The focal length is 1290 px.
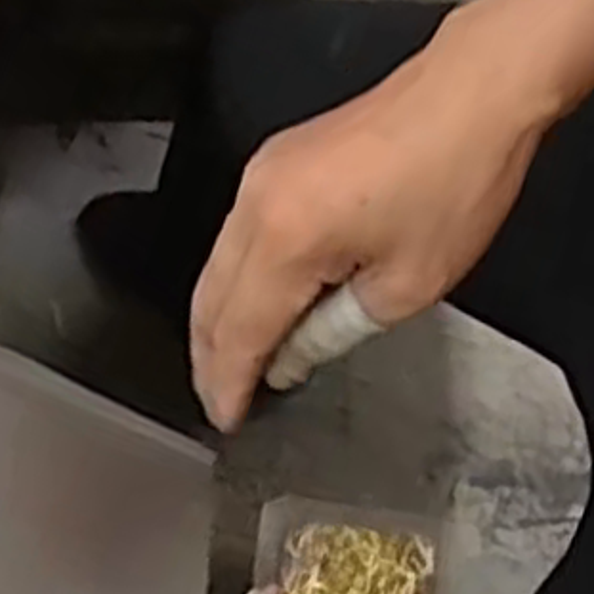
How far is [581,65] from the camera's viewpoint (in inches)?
15.19

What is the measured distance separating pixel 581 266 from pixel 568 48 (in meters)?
0.198

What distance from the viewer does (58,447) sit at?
0.449 metres

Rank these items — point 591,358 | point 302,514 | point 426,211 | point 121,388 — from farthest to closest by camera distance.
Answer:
point 121,388 > point 302,514 > point 591,358 > point 426,211

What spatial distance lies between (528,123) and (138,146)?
0.848m

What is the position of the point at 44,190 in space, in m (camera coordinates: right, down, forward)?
(-0.229, -0.097, 1.164)

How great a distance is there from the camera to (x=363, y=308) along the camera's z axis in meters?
0.391

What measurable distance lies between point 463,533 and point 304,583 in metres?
0.637

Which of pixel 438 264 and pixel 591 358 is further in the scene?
pixel 591 358

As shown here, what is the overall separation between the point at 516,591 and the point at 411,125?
791 millimetres

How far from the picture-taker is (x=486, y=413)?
1144 millimetres

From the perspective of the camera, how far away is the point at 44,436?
1.461ft

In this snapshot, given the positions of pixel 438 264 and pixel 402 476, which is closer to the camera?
pixel 438 264

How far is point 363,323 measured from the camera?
39.5 centimetres

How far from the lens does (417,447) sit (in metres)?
1.130

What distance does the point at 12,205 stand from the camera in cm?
115.6

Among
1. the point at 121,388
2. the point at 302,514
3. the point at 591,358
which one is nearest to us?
the point at 591,358

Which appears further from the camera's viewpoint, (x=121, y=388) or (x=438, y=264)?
(x=121, y=388)

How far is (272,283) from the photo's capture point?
378 millimetres

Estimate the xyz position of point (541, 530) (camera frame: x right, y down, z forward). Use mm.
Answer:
(208, 197, 1117)

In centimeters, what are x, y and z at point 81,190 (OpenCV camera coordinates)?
(-19.8, -9.8, 117.6)

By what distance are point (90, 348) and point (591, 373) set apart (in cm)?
69.5

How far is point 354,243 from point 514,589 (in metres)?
0.785
